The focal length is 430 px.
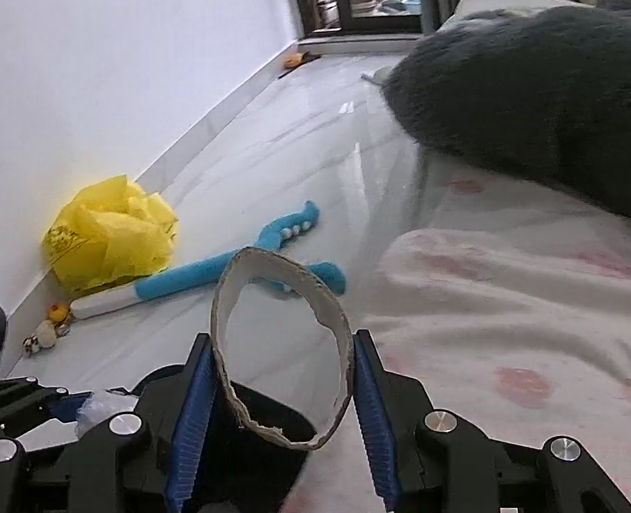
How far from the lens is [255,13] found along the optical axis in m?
1.68

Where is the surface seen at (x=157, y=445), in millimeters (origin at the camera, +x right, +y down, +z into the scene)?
(-29, 36, 72)

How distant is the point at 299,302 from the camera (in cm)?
85.6

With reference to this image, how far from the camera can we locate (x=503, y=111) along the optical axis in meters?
0.27

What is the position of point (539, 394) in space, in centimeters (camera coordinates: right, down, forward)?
(11.0, 6.8, 18.2)

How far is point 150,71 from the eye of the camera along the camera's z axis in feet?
3.79

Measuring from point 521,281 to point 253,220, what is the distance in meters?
0.91

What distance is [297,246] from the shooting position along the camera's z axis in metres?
0.99

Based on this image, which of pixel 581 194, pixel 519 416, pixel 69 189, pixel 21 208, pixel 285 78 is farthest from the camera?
pixel 285 78

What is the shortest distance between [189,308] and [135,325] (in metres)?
0.13

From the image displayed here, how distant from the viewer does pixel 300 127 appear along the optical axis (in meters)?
1.46

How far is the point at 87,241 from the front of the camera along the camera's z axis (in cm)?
86.8

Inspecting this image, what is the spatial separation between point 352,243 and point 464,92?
68.9cm

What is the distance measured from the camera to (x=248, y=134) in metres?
1.48

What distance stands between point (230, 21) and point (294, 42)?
2.092 feet

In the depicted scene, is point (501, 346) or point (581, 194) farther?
point (581, 194)

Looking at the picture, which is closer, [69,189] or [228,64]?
[69,189]
